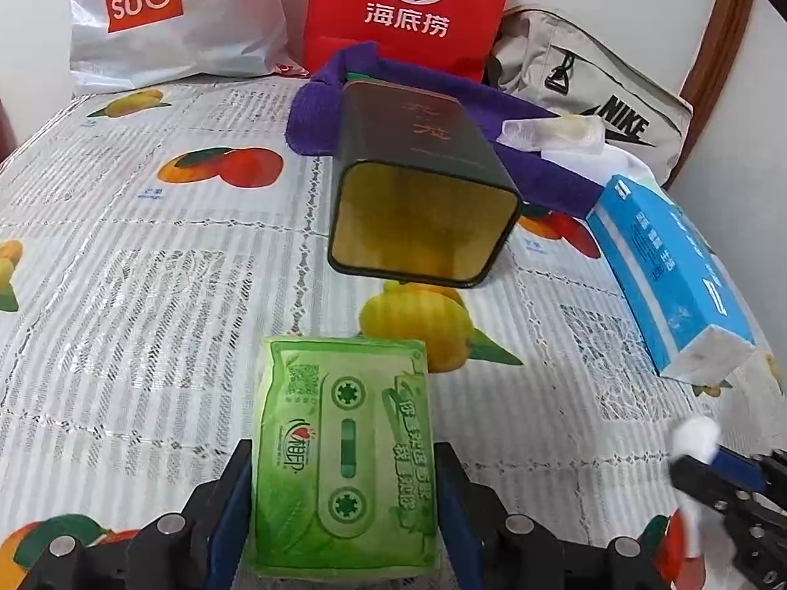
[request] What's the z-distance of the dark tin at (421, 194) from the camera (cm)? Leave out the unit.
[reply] 14.4
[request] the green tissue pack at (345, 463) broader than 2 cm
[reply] yes
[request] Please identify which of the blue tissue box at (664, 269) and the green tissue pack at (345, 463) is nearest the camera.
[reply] green tissue pack
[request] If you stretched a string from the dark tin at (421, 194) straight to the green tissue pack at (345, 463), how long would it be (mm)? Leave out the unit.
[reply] 108
